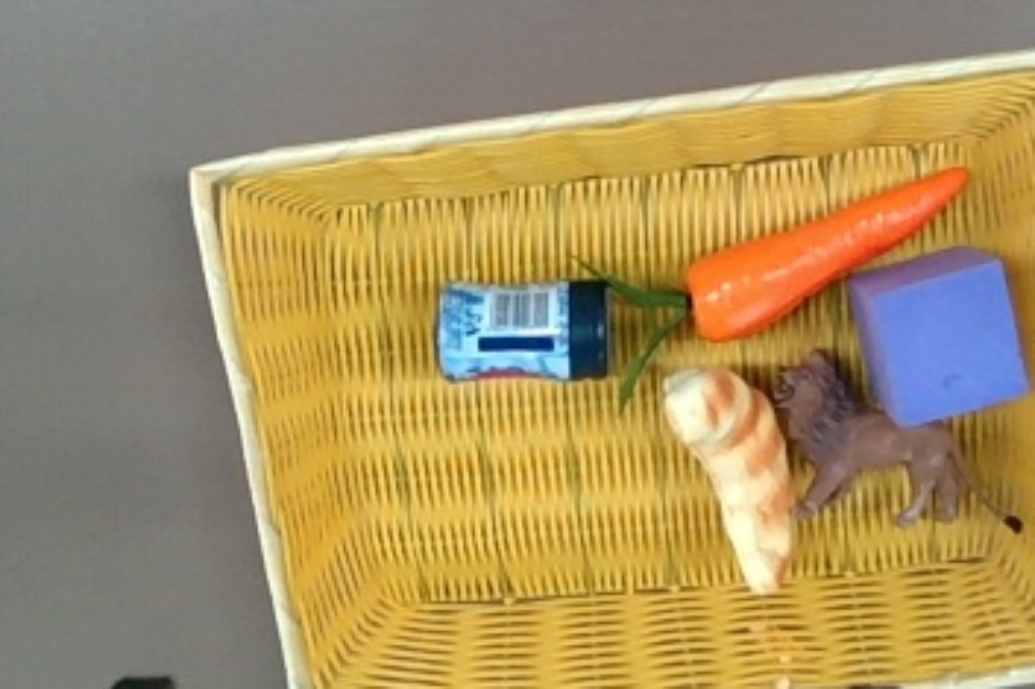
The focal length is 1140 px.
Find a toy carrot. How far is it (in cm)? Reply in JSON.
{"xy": [740, 291], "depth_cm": 52.1}
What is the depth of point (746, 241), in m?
0.545
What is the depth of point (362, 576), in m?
0.591
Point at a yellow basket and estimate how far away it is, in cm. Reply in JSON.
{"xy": [496, 555], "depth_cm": 59.1}
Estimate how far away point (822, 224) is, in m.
0.528
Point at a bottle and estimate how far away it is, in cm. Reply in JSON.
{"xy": [496, 329], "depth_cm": 51.8}
